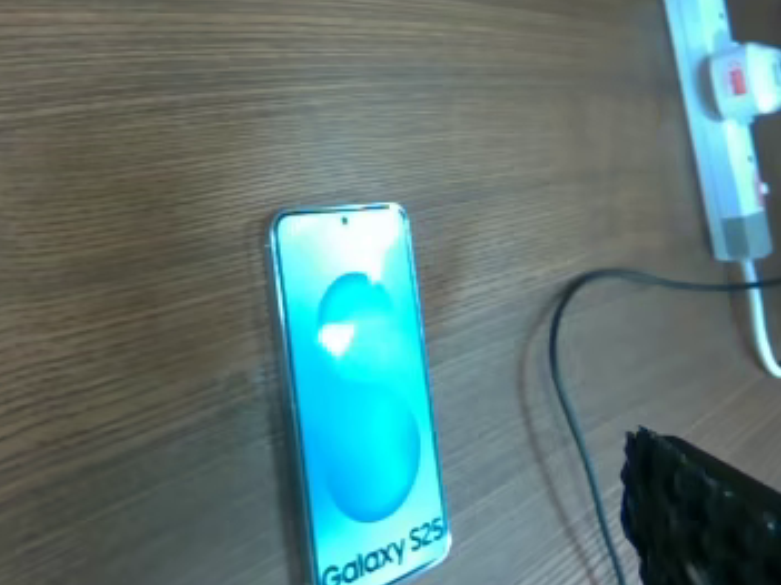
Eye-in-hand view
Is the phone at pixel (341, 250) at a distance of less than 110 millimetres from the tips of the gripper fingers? Nope.
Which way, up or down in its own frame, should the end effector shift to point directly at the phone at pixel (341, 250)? Down.
